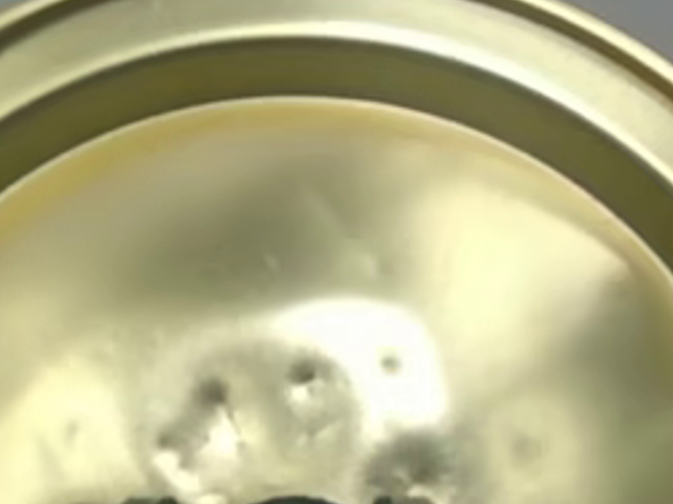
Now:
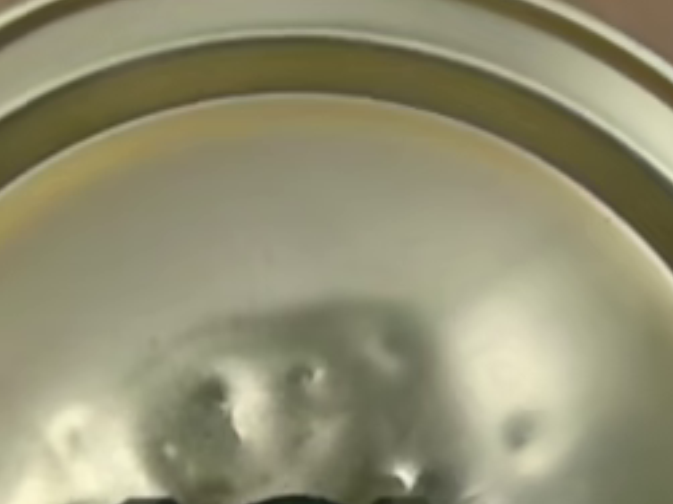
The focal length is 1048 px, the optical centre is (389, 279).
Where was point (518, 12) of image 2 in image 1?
moved
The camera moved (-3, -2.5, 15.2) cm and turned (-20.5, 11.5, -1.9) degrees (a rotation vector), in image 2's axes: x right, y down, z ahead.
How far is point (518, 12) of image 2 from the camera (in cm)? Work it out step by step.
Match in image 1: it moved, so can't triangulate
Depth ≈ 14.0 cm
